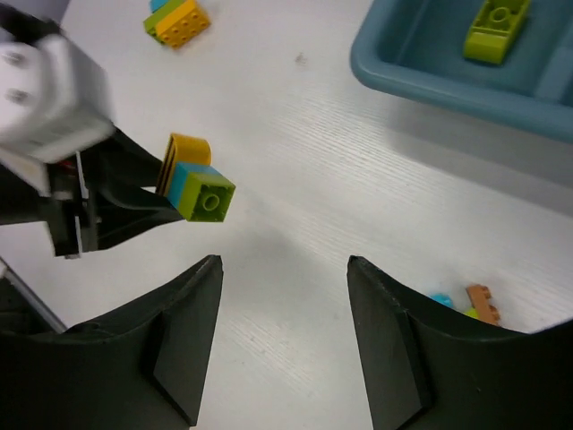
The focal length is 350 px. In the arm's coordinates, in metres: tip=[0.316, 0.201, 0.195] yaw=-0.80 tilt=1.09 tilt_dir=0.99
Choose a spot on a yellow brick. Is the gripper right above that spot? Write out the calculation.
Yellow brick: at (188, 20)
Going straight down, the gripper lands at: (368, 271)
Offset right in the image ≈ -0.203 m
Offset up in the image ≈ 0.313 m
Image right, in the arm's axes = (cos(yaw), sin(yaw)) = (cos(-0.80), sin(-0.80)) = (0.697, -0.717)
Image up, in the arm's axes = (-sin(yaw), cos(yaw)) = (0.717, 0.697)
Move = offset right × image right + offset up × image up = -0.203 × (0.697, -0.717) + 0.313 × (0.717, 0.697) = (0.083, 0.364) m
Target = tip + move = (0.316, 0.201) + (0.083, 0.364) = (0.399, 0.565) m
Length of the move = √(0.083² + 0.364²) = 0.373 m
Lined up (within 0.02 m)? 0.373 ≥ 0.02, so no
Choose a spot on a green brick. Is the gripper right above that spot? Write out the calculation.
Green brick: at (208, 193)
Going straight down, the gripper lands at: (368, 271)
Offset right in the image ≈ -0.088 m
Offset up in the image ≈ 0.055 m
Image right, in the arm's axes = (cos(yaw), sin(yaw)) = (cos(-0.80), sin(-0.80)) = (0.697, -0.717)
Image up, in the arm's axes = (-sin(yaw), cos(yaw)) = (0.717, 0.697)
Move = offset right × image right + offset up × image up = -0.088 × (0.697, -0.717) + 0.055 × (0.717, 0.697) = (-0.022, 0.101) m
Target = tip + move = (0.316, 0.201) + (-0.022, 0.101) = (0.294, 0.302) m
Length of the move = √((-0.022)² + 0.101²) = 0.103 m
Lined up (within 0.02 m)? 0.103 ≥ 0.02, so no
